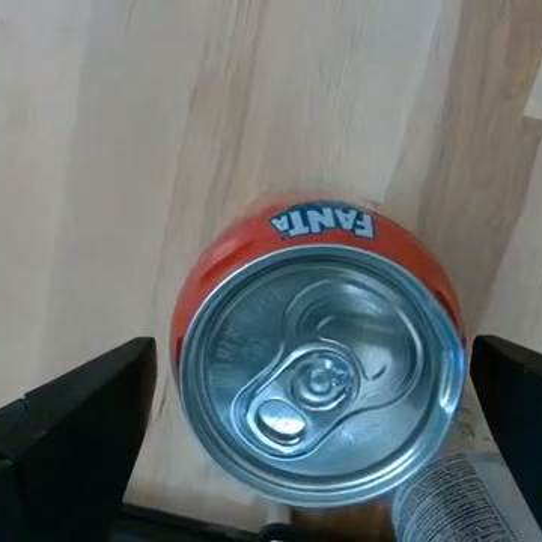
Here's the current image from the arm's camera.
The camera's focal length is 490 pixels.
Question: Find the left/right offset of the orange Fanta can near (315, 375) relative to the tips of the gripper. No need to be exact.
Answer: 2 millimetres to the left

